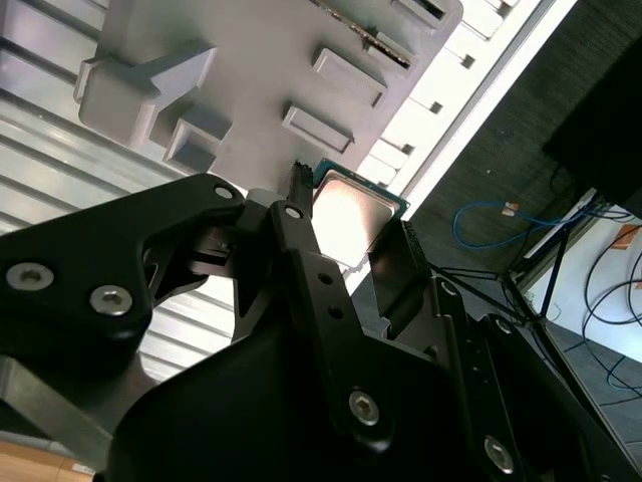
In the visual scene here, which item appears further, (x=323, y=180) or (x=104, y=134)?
(x=104, y=134)

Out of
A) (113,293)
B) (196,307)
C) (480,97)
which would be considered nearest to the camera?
(113,293)

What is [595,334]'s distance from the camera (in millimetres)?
1445

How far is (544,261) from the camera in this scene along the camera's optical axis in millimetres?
1276

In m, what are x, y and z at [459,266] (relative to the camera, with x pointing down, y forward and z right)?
(0.102, 1.445, 0.510)

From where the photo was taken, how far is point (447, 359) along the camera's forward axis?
8.7 cm

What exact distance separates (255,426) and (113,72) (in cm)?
17.1

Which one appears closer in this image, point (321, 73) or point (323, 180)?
point (323, 180)

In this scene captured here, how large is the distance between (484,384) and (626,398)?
2317 mm

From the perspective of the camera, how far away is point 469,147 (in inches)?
47.46

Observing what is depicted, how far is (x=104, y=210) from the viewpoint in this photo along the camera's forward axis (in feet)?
0.267

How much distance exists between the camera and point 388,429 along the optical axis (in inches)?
2.47

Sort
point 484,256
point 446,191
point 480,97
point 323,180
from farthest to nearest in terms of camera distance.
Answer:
1. point 484,256
2. point 446,191
3. point 480,97
4. point 323,180

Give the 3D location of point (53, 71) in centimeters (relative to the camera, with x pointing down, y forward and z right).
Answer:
(-13.0, 30.5, -20.7)

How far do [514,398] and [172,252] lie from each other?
92mm

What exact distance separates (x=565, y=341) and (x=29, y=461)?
1.774 meters

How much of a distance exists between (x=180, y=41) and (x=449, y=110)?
0.213 meters

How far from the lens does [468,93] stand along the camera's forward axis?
0.312 metres

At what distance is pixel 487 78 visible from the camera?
30.7 cm

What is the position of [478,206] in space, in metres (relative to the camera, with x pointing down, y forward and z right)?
(-0.107, 1.314, 0.527)

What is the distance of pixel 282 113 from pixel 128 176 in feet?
0.495

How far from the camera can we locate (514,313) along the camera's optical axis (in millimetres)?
1152

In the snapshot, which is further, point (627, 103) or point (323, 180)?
point (627, 103)
